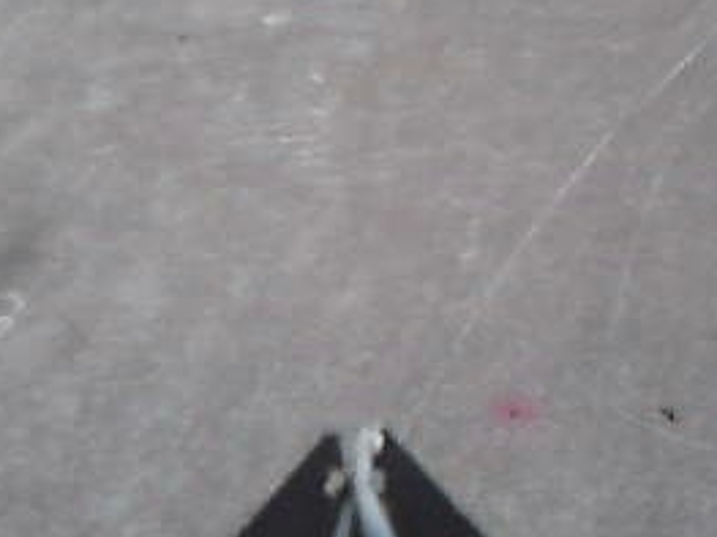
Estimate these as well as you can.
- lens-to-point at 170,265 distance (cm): 38
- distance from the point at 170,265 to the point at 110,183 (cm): 6
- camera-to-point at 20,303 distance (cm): 37
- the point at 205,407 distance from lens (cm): 32
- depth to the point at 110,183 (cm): 42
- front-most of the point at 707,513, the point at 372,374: point at 707,513
